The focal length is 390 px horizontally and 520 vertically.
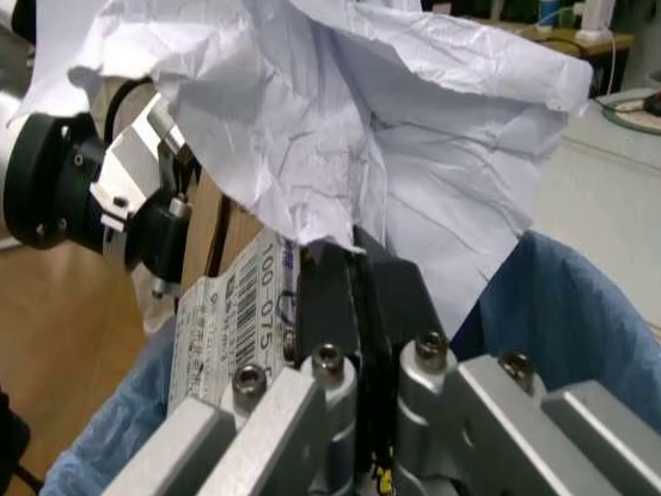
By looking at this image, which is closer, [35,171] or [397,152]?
[397,152]

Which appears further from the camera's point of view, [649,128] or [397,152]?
[649,128]

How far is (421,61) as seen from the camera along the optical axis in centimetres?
12.6

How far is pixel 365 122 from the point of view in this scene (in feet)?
0.44

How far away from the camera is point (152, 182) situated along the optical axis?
0.661ft

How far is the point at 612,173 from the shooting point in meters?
0.61

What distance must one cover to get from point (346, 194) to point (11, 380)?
6.281ft

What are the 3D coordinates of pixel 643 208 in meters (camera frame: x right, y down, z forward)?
(0.407, -0.038, 0.526)

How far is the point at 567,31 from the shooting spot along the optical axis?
167.4 centimetres

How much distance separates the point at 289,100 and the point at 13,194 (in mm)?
185

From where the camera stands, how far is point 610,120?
0.78 meters

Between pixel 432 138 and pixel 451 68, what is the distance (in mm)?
18

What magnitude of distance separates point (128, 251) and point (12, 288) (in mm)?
2358

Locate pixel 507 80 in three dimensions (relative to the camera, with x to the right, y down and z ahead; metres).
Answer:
(0.056, -0.040, 0.127)

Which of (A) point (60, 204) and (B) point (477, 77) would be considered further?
(A) point (60, 204)

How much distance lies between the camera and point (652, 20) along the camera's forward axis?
7.919 feet

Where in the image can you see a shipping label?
[234,313]

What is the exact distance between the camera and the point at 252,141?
111 mm
